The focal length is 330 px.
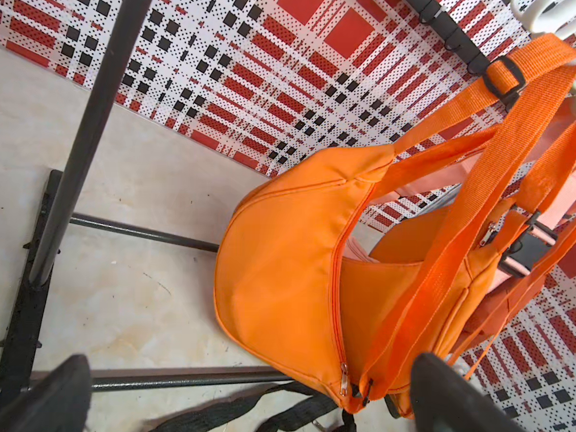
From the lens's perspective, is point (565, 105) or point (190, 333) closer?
point (565, 105)

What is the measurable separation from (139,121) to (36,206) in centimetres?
27.4

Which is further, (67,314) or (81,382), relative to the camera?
(67,314)

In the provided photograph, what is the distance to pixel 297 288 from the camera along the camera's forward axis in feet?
1.162

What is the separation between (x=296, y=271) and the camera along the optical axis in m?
0.350

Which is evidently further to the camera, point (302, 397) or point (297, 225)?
point (302, 397)

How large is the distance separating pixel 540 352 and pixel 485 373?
0.393 feet

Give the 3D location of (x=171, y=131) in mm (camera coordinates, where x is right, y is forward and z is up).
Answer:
(-261, 696, 178)

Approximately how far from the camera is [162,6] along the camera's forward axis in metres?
0.514

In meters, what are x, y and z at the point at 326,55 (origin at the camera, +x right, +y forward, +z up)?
(0.072, 0.638, 0.296)

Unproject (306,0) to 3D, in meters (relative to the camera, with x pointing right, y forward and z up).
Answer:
(0.030, 0.552, 0.352)

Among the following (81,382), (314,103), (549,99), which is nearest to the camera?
(81,382)

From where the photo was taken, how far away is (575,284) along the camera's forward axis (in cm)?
76.4

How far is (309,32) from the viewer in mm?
597

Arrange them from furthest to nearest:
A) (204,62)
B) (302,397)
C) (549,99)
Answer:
(204,62), (302,397), (549,99)

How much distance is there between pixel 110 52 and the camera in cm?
17.4

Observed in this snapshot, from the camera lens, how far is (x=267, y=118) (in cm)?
72.8

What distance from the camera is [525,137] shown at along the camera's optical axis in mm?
271

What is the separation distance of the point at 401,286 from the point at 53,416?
31.0 cm

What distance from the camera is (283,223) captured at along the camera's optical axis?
0.338 meters

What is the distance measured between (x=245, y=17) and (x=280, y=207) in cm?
39.6

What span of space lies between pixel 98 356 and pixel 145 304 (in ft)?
0.263

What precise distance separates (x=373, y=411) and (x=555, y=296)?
48.3cm
